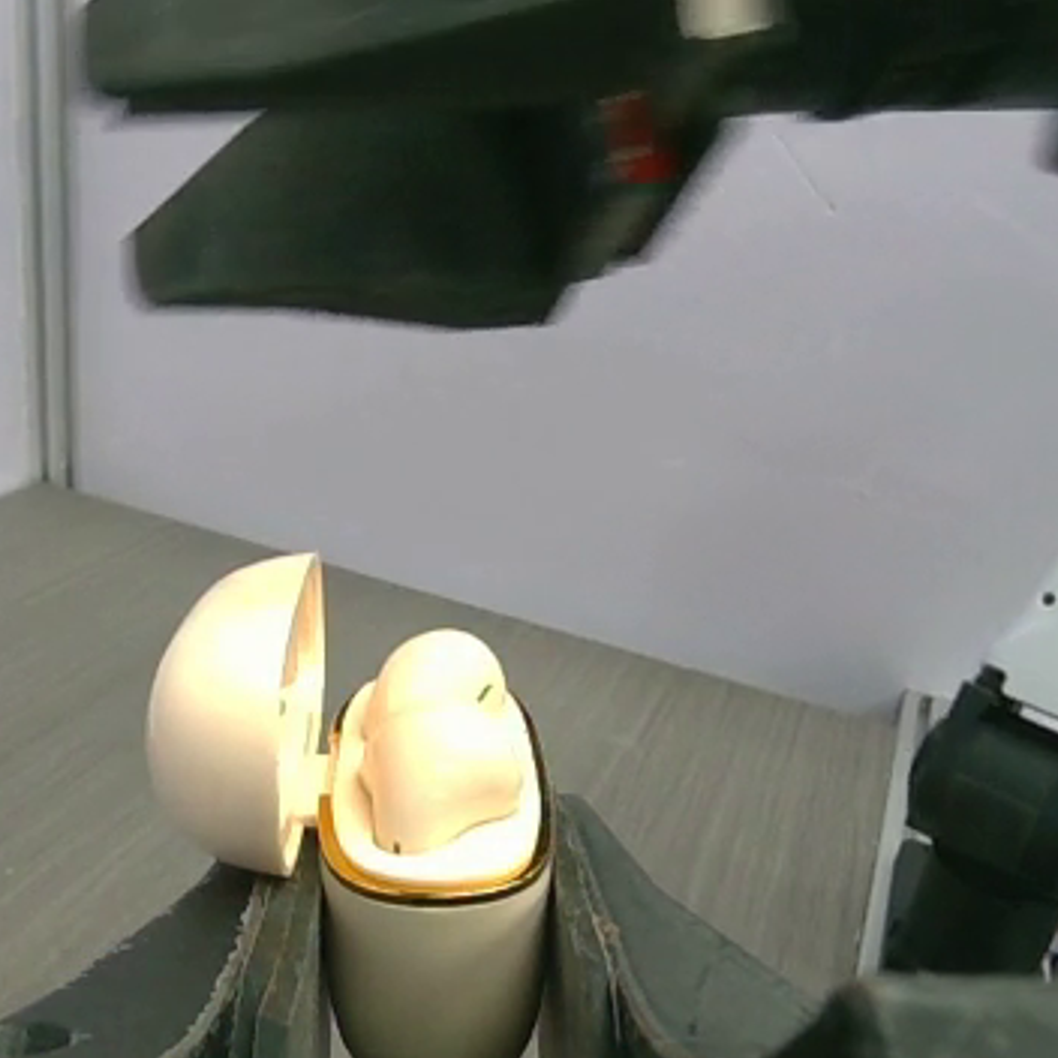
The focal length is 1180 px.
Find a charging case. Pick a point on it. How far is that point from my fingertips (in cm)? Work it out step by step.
Where the fingertips would meet: pixel (436, 815), depth ≈ 14.9 cm
Charging case: pixel (437, 936), depth ≈ 10.3 cm
Ahead = object depth − fingertip depth = 10.3 − 14.9 = -4.6 cm
Right of the fingertips ≈ 0.1 cm
Down from the fingertips ≈ 0.5 cm
Straight-line distance = √(ahead² + right² + down²) = √((-4.6)² + 0.1² + 0.5²) = 4.6 cm
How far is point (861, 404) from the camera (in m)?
0.75
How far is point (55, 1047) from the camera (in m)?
0.07
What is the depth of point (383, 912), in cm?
10.3
